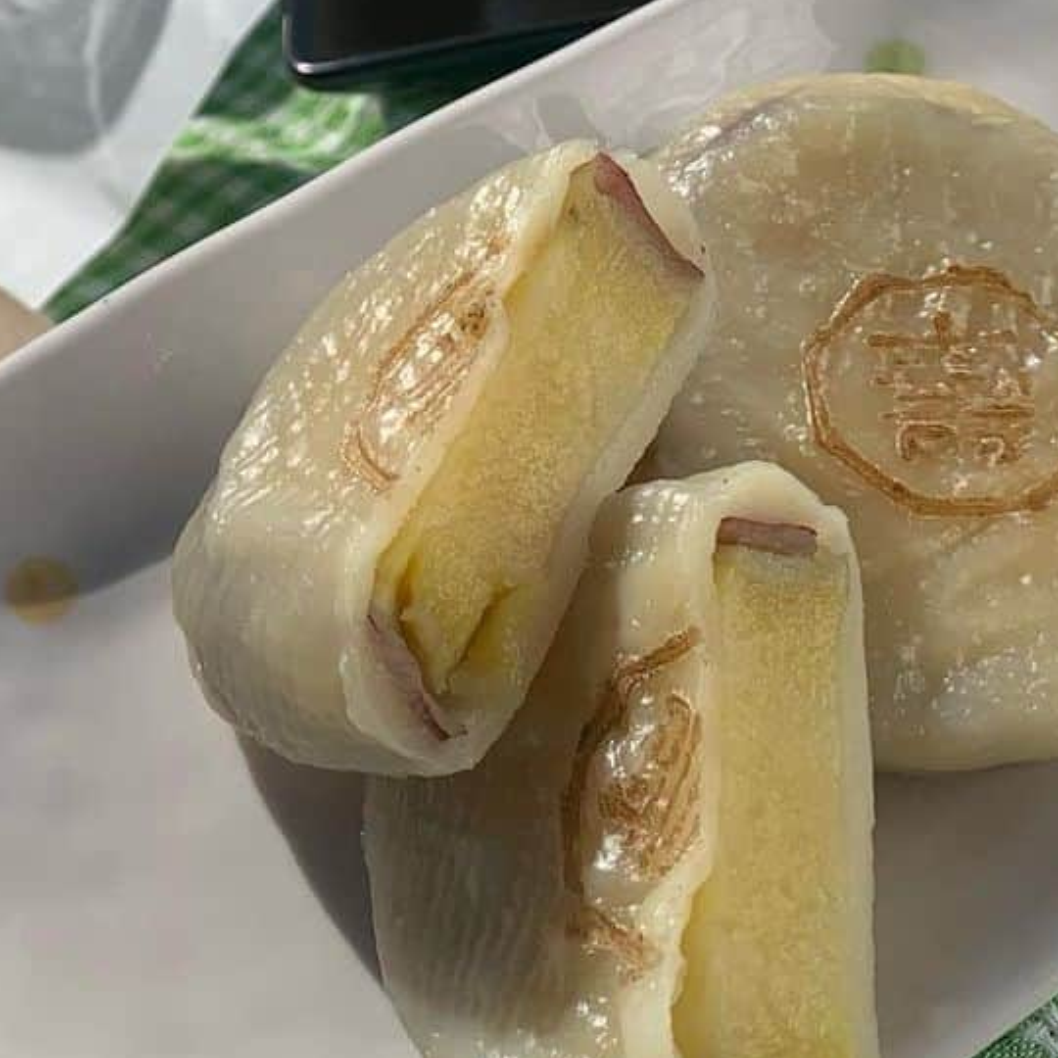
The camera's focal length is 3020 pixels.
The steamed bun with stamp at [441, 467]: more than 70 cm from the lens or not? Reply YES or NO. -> NO
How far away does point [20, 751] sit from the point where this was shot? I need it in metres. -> Roughly 0.357 m.
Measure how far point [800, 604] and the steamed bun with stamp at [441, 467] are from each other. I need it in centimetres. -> Roughly 4.0 cm in a straight line.
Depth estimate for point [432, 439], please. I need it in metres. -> Roughly 0.321 m.
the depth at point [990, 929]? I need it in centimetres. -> 33.2 cm or so.
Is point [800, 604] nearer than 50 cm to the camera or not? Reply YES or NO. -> YES
